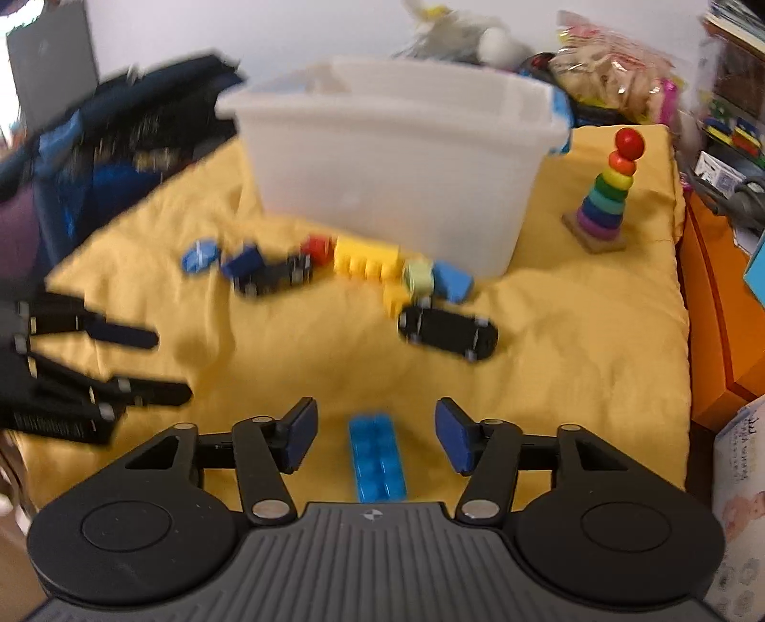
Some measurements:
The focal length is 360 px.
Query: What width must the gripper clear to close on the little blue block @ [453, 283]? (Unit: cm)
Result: 2.8 centimeters or so.
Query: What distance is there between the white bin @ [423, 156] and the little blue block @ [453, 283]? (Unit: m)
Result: About 0.087 meters, straight-line.
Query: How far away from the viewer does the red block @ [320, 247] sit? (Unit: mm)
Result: It's about 265 millimeters away.
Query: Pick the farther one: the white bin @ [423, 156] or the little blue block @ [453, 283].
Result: Probably the little blue block.
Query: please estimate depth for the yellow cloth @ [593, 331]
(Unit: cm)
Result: 22.3 centimeters or so.
